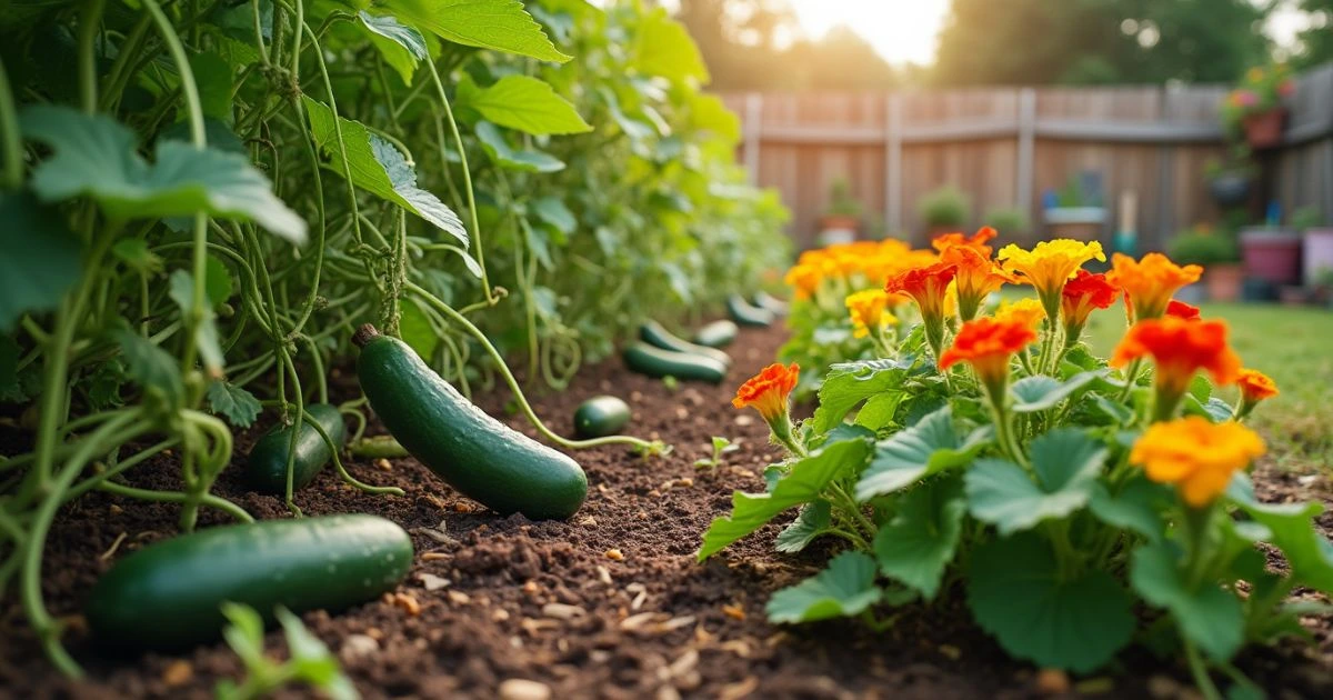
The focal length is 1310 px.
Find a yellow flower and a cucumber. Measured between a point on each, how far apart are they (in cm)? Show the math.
Yellow flower: pixel (1195, 455), depth ~ 61.8 cm
Cucumber: pixel (244, 576), depth ~ 70.7 cm
Gap across the image ~ 48.3 cm
Depth gap = 70.7 - 61.8 = 8.9 cm
Total distance = sqrt(gap across the image**2 + depth gap**2) = sqrt(48.3**2 + 8.9**2) = 49.1 cm
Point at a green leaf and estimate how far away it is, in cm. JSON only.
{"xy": [142, 182], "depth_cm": 62.8}
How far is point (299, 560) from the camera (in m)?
0.73
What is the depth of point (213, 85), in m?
0.85
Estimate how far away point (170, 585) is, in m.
0.68
